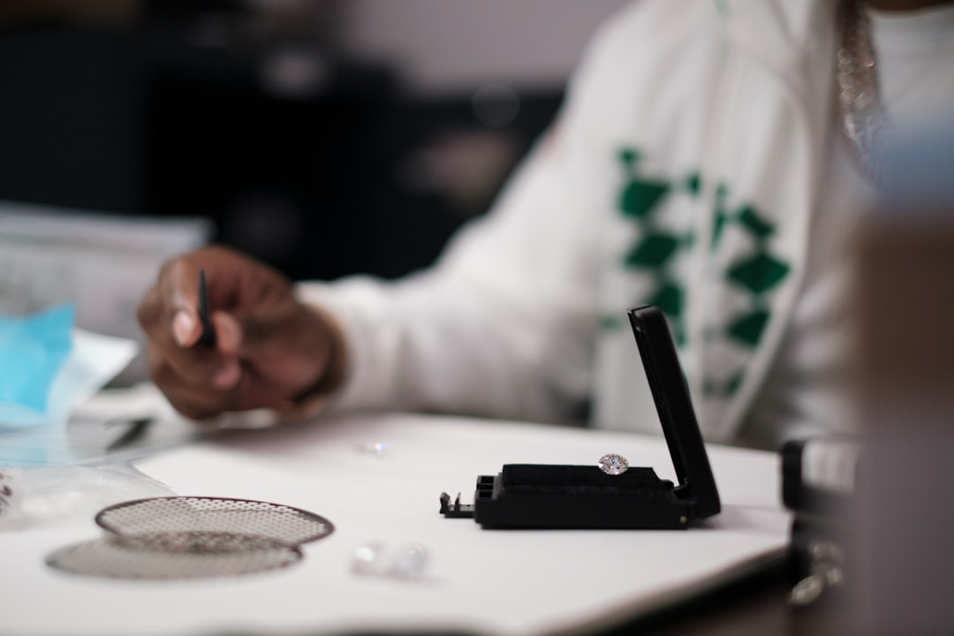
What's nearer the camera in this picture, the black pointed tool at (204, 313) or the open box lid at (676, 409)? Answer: The open box lid
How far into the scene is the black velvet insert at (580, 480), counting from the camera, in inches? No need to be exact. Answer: 15 inches
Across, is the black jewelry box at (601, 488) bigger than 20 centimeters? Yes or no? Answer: No
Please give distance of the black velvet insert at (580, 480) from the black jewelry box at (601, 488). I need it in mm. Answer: 8 millimeters
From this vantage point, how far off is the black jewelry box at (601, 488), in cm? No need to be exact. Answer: 38 centimeters
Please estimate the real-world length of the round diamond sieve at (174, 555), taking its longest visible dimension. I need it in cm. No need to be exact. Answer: 7 centimeters
